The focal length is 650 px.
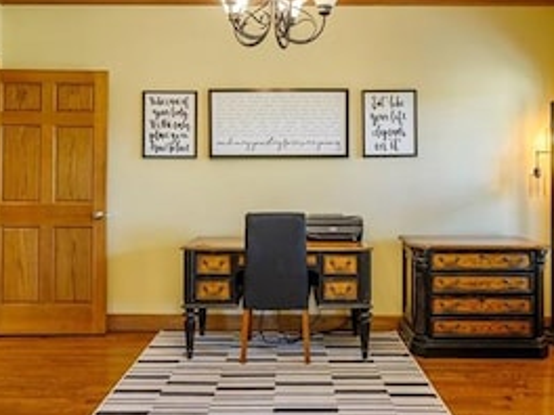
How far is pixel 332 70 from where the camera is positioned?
4.79 m

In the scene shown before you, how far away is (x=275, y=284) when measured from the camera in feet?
13.2

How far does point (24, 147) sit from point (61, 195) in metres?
0.45

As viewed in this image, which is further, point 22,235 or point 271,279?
point 22,235

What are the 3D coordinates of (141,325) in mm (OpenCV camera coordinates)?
(-1013, 882, 4937)

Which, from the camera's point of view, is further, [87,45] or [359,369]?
[87,45]

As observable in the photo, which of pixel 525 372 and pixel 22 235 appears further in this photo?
pixel 22 235

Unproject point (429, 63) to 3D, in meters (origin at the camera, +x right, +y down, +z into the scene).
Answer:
(1.15, -1.08, 4.77)

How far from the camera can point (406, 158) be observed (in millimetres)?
4796

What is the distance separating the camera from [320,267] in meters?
4.30

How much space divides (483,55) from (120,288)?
10.7 ft

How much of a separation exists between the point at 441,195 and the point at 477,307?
3.12 feet

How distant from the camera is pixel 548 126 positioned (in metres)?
4.78

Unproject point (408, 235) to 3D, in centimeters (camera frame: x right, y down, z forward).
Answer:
(98, 20, 483)

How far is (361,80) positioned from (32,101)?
2.44 meters

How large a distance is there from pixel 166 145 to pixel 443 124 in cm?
209

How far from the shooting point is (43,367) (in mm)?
4065

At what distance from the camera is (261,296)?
4.03 meters

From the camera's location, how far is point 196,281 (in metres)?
4.29

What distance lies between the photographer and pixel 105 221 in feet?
15.9

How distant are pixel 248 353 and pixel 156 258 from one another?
1095mm
